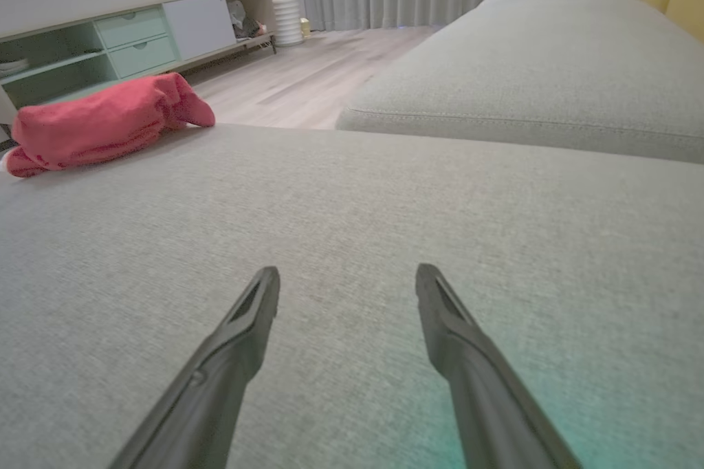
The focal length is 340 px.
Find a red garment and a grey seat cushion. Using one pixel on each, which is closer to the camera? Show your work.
Red garment: pixel (86, 131), depth ≈ 30.7 cm
Grey seat cushion: pixel (563, 69), depth ≈ 43.3 cm
Compare the depths: 30.7 < 43.3
Closer: red garment
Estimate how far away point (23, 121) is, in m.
0.301
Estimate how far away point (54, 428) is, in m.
0.120
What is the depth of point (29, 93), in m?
1.689
